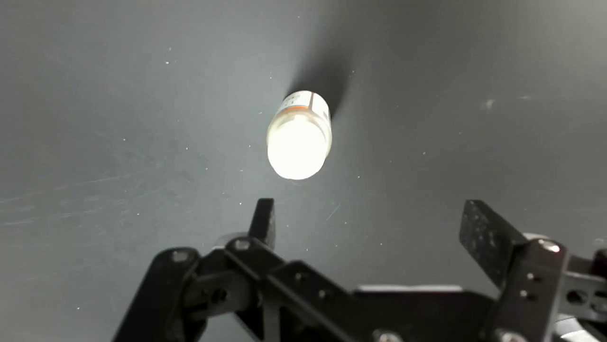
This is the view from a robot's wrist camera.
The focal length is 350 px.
| pixel (x=522, y=150) depth (from camera) | 13.8 inches |
| pixel of the tabletop | (x=403, y=156) |
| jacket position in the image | jacket not visible |
| pixel (x=326, y=81) camera depth | 13.0 inches |
